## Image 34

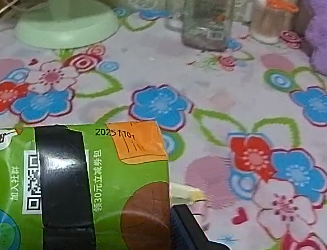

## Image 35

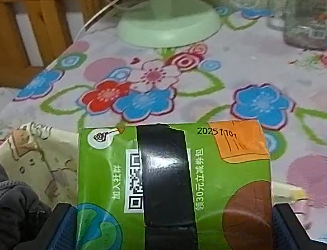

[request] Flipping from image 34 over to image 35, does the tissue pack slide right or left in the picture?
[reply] right
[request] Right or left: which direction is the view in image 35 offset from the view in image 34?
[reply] left
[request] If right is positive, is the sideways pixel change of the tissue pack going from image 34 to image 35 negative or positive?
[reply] positive
